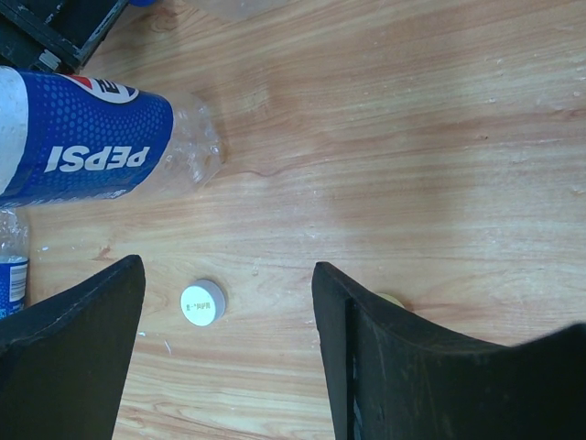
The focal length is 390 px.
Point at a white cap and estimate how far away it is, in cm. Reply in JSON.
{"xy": [201, 295], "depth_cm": 26.4}
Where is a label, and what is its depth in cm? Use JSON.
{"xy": [99, 123], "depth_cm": 15.5}
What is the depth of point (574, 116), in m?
0.170
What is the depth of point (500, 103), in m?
0.182
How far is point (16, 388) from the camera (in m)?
0.067
